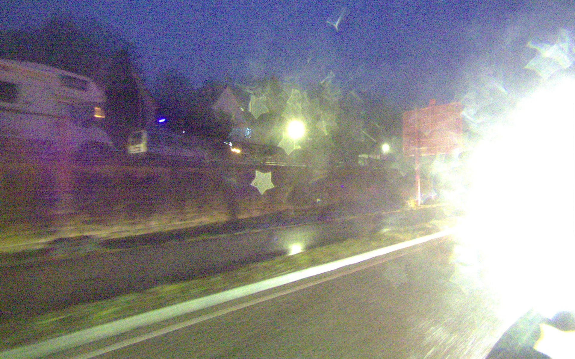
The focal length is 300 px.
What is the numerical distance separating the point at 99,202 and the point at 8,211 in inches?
74.2

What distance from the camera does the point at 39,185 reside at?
6.99 m

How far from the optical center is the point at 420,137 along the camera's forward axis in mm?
16476

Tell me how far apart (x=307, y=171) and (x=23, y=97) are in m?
13.6

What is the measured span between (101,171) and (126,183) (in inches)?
30.1

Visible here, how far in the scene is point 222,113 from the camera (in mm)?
34300

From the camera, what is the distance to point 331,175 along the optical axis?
841 inches

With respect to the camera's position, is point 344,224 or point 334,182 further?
point 334,182

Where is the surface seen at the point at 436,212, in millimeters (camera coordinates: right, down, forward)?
(6393, 1466, 12463)

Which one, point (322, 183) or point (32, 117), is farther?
point (322, 183)

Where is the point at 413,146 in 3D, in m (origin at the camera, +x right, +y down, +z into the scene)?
(7.49, -1.63, 17.12)

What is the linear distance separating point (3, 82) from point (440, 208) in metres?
17.0

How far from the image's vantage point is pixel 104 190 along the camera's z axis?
818 centimetres

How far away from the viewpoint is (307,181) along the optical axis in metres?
18.4

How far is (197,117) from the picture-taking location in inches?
1288

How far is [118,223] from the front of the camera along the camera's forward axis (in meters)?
8.40

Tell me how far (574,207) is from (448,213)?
33.6 ft

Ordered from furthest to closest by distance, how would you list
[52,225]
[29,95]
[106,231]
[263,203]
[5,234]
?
1. [263,203]
2. [29,95]
3. [106,231]
4. [52,225]
5. [5,234]

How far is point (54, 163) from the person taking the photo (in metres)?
7.28

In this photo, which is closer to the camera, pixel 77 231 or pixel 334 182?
pixel 77 231

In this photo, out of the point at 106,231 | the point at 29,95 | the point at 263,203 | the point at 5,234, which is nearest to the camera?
the point at 5,234

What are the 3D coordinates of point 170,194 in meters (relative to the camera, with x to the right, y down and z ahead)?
(-3.80, 0.60, 9.96)

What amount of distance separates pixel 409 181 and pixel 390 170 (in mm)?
9547
